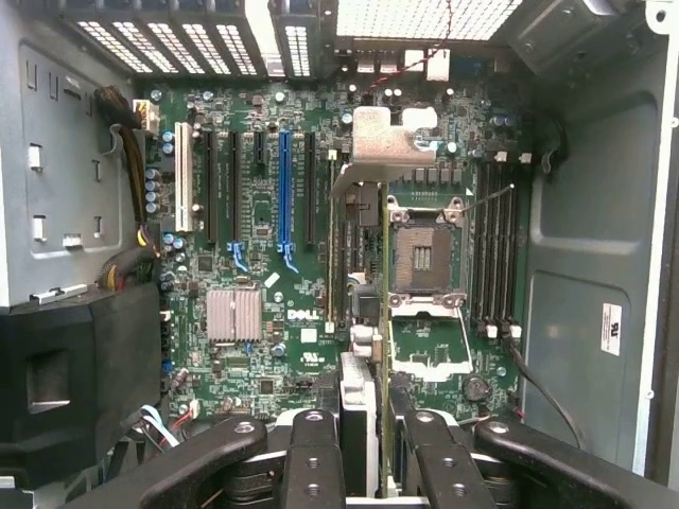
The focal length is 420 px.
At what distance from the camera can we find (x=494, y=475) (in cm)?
9.7

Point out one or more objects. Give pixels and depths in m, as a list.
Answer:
- motherboard [266,351]: 0.356 m

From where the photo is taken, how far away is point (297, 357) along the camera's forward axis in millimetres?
358

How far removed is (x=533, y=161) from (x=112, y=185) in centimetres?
33.6

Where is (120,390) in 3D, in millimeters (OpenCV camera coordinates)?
(-141, 85, 268)

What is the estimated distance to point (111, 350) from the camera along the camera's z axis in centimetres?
25.7

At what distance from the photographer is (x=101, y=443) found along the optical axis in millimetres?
247

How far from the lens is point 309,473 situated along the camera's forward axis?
81 mm

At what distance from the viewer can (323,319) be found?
35.6 cm

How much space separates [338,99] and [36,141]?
8.39 inches

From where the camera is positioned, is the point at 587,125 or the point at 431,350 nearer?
the point at 587,125

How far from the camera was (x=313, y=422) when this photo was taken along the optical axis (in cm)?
10.9

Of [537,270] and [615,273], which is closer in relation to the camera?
[615,273]

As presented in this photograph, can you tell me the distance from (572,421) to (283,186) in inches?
10.71

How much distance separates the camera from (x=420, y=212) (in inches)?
13.72

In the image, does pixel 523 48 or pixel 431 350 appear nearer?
pixel 523 48

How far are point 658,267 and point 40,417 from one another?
330 millimetres

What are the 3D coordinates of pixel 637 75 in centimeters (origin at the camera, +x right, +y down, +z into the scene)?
(17.0, -10.5, 23.4)
